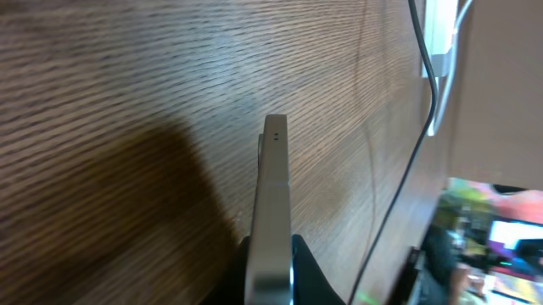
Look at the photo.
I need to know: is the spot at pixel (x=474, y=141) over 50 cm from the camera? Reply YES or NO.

YES

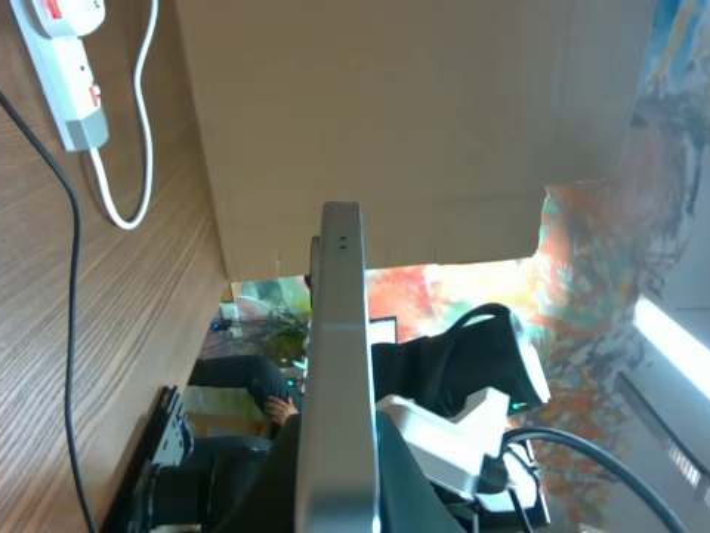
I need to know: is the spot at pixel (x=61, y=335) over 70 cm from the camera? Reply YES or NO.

NO

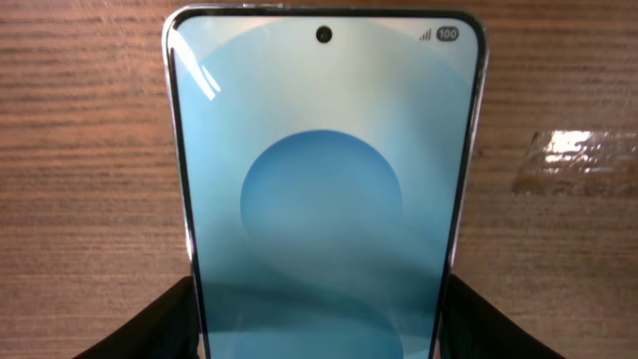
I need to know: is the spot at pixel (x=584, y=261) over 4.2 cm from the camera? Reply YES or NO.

YES

